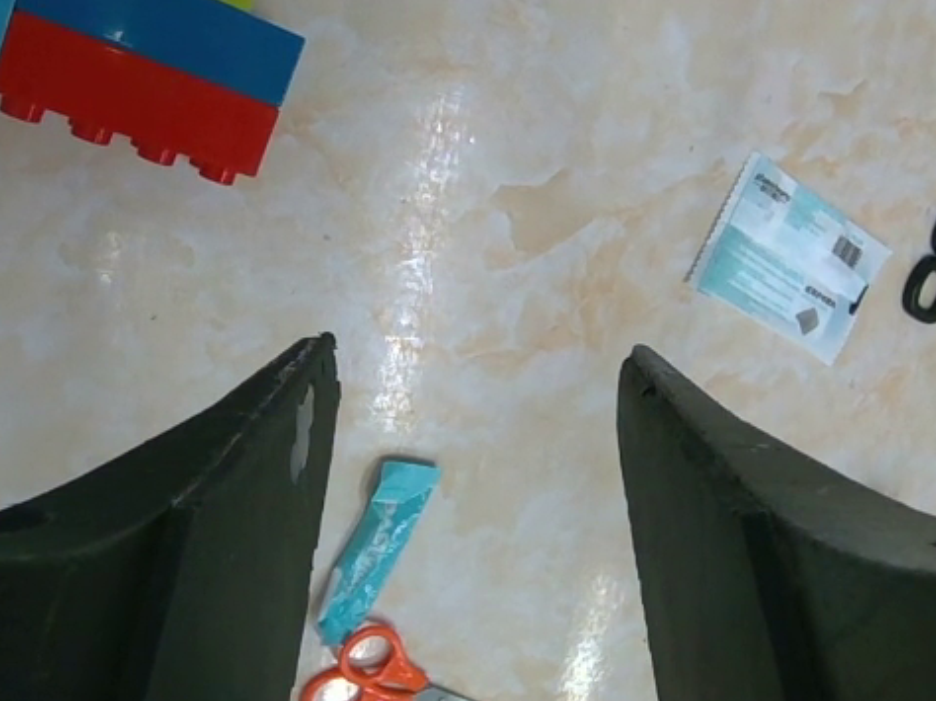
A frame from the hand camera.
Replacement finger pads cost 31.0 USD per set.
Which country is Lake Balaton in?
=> Lake Balaton is in Hungary.
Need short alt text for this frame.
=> A gripper's view of toy bricks, small packets and scissors scattered on a shiny marbled surface.
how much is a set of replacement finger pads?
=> 31.0 USD
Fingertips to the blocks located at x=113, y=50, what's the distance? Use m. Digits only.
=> 0.117
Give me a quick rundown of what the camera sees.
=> Two dark gripper fingers reach in from the lower left and right over a glossy, cream marbled surface. Red and blue toy bricks sit at the top left, and a light-blue and white packet lies on the right with part of a black looped object at the edge. Near the bottom there's a narrow teal wrapper and a pair of orange-handled scissors, partly cut off.
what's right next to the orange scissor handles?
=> a narrow teal wrapper
